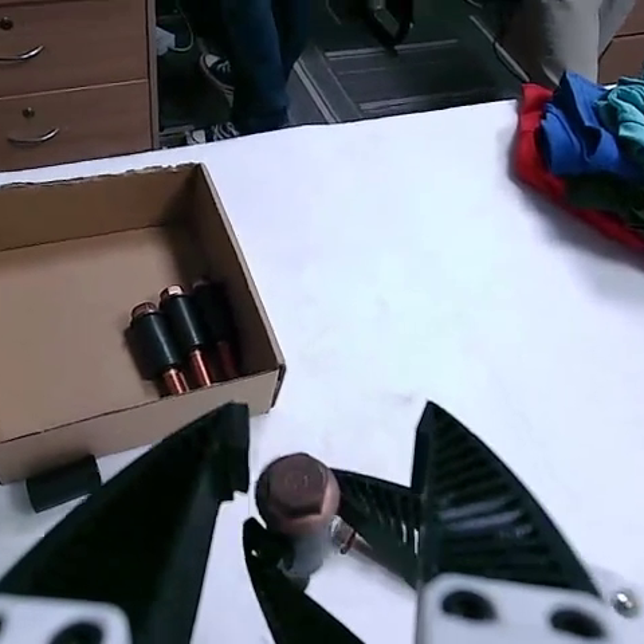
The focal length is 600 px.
1. Does the loose black sleeve @ (61, 485) have a width larger than 7 mm? Reply YES or NO.
YES.
